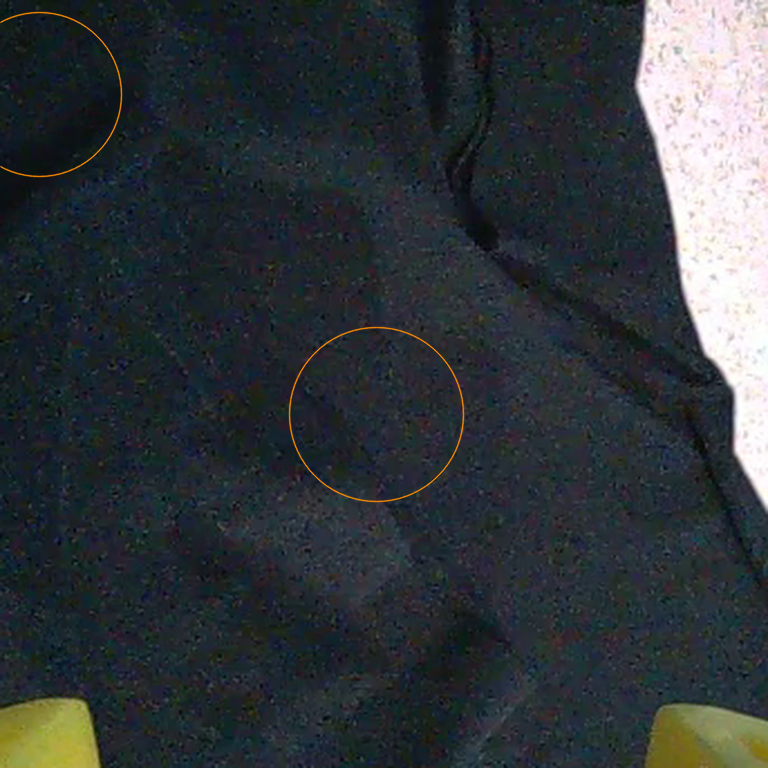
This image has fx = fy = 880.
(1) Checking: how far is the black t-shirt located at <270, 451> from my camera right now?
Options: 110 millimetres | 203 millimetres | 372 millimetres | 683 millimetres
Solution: 203 millimetres
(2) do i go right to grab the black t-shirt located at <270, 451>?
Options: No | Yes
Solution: No
